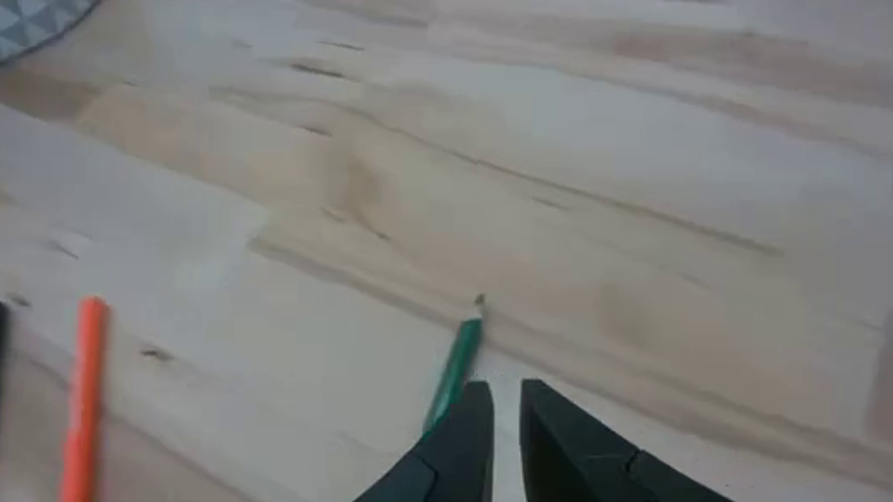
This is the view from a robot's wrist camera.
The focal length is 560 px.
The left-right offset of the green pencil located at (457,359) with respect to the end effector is 1 centimetre to the left.
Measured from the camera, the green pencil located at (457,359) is 18 centimetres away.
